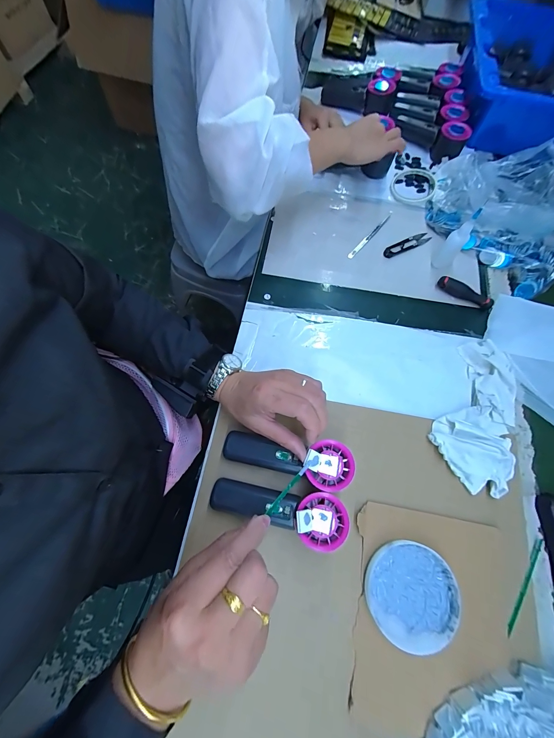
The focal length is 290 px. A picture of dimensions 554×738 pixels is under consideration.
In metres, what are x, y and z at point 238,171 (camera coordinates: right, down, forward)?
(-0.048, -0.249, 0.363)

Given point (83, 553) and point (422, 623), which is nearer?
point (83, 553)

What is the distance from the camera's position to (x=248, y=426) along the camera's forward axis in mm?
342

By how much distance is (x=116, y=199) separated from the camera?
146.5 centimetres

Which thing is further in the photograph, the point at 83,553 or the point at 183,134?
the point at 183,134

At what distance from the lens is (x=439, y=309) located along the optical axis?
484 millimetres

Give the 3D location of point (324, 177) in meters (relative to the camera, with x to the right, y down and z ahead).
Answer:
(0.096, -0.388, 0.583)

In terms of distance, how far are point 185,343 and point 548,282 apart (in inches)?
24.25

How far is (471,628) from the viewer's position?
0.323 metres

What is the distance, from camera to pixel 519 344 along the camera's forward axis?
17.29 inches

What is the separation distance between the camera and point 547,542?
36.3cm

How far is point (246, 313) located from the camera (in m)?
0.461

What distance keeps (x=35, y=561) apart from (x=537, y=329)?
24.91 inches

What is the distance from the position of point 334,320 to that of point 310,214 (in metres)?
0.229

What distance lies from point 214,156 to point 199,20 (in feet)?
0.439

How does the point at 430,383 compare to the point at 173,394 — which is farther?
the point at 430,383

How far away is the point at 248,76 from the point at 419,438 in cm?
49.8

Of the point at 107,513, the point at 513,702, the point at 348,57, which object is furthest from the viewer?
the point at 348,57

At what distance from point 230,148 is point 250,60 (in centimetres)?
9.5

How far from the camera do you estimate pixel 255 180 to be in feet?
1.204

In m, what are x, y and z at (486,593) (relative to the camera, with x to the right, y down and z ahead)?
(0.242, 0.260, 0.333)

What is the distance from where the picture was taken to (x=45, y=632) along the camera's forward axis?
0.569 feet

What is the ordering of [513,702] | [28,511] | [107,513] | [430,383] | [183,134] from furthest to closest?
[183,134] > [430,383] > [513,702] > [107,513] > [28,511]
